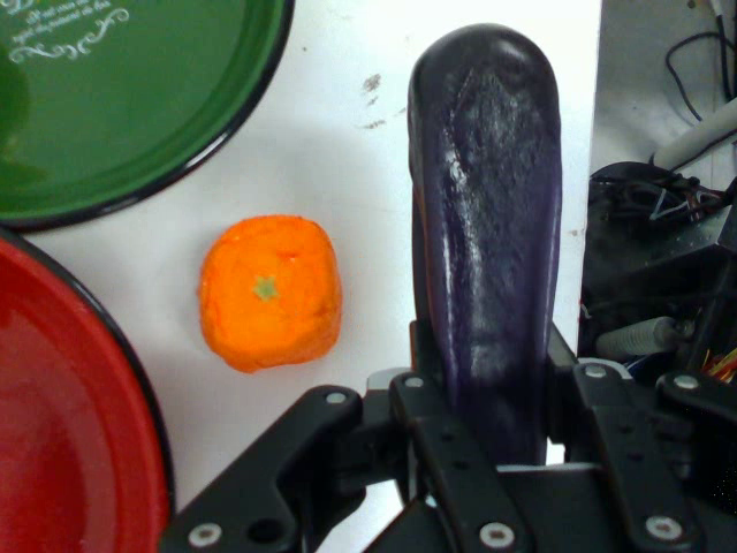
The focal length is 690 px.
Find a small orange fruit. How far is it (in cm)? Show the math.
Location: (270, 285)
Opposite edges: (200, 304), (339, 278)
Apparent size = √((339 - 200)² + (304 - 278)²) = 141 px
Actual size ≈ 5.0 cm
Distance from the camera = focal length · actual size / apparent size = 690 · 5.0 / 141 = 24.5 cm
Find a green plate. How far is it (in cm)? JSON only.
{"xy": [123, 92], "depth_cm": 29.6}
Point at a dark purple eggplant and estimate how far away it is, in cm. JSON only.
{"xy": [485, 118], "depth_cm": 15.7}
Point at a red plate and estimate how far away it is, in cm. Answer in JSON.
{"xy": [85, 463], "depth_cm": 26.6}
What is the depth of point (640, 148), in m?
0.914
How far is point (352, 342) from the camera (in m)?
0.291
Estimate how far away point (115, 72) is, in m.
0.298
